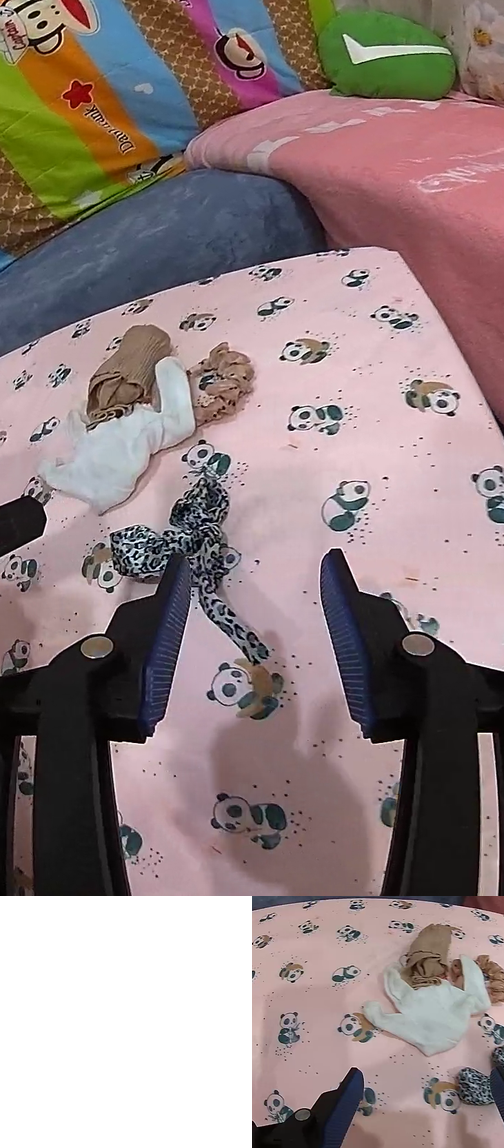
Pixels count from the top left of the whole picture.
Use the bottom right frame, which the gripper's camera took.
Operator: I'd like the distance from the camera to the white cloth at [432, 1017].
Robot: approximately 0.199 m
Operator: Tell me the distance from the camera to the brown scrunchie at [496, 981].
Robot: approximately 0.221 m
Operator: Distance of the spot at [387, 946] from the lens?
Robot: approximately 0.266 m
